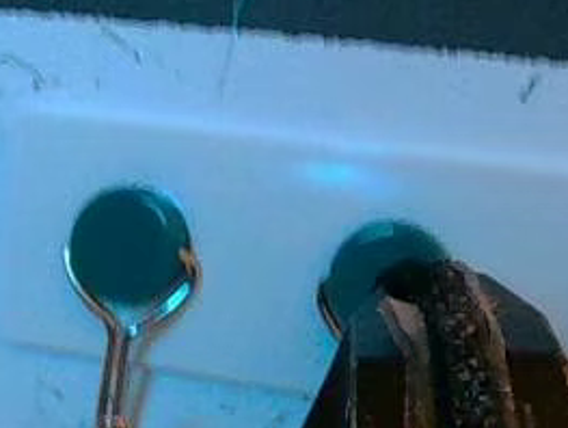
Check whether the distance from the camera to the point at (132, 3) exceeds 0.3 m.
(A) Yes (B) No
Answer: (B)
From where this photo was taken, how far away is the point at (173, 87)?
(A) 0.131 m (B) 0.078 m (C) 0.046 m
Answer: (A)
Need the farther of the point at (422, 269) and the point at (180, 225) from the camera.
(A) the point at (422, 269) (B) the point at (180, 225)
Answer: (B)
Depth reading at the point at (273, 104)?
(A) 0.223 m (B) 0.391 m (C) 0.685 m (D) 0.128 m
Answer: (D)
